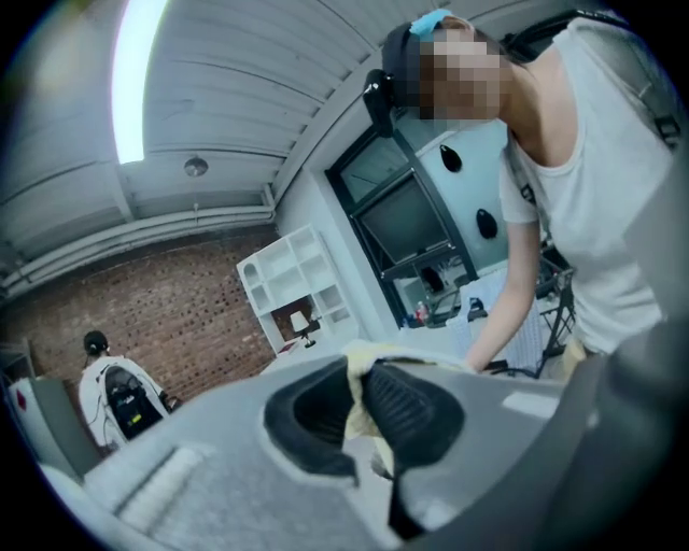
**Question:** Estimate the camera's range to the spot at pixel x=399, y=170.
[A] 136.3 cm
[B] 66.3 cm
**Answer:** [A]

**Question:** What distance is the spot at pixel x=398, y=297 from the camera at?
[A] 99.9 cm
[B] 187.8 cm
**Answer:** [B]

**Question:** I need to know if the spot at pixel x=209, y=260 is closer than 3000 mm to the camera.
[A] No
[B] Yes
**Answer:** [B]

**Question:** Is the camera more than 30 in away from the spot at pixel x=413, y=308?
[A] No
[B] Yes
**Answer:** [B]

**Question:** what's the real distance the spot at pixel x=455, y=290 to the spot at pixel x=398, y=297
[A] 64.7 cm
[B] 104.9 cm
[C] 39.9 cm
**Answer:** [A]

